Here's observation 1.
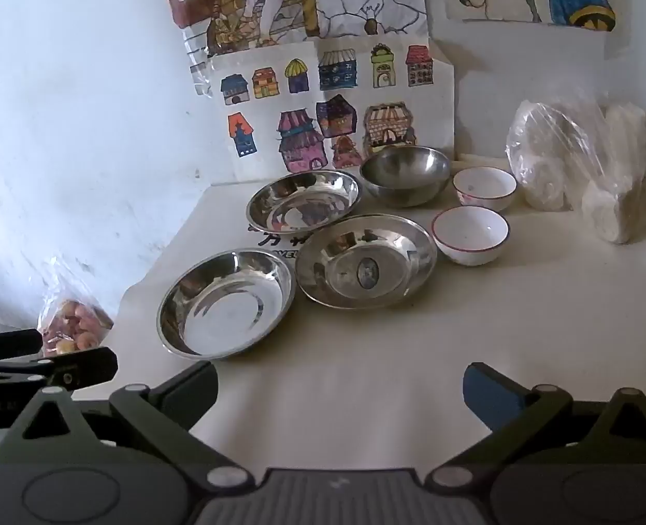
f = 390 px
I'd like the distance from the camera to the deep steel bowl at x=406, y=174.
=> Approximately 547 mm.
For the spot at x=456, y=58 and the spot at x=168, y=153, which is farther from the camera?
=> It would be the spot at x=168, y=153.
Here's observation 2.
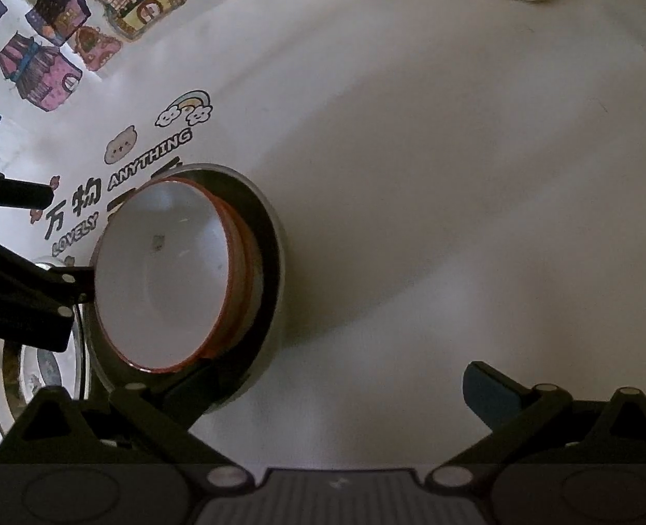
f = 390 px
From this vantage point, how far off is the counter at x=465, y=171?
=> 207 mm.
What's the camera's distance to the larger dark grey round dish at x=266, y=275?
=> 163 mm or so.
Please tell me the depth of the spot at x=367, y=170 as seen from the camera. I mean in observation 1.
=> 544 mm or so.
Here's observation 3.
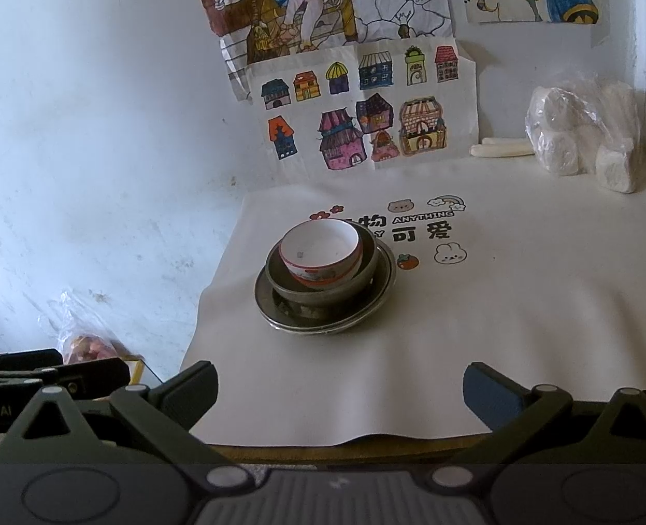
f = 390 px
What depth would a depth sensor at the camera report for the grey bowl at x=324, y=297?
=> The depth is 403 mm.
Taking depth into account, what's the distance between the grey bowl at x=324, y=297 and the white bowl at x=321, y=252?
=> About 58 mm apart.
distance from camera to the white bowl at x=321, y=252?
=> It's 435 mm away.
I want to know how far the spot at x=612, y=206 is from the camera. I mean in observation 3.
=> 459 mm.
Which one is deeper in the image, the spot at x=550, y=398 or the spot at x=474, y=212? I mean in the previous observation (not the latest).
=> The spot at x=474, y=212 is further.
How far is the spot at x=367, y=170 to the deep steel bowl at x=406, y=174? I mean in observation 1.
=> They're about 59 mm apart.
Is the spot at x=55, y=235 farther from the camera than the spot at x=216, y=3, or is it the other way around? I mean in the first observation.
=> Probably the spot at x=55, y=235.
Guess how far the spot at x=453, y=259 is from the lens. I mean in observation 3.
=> The depth is 472 mm.
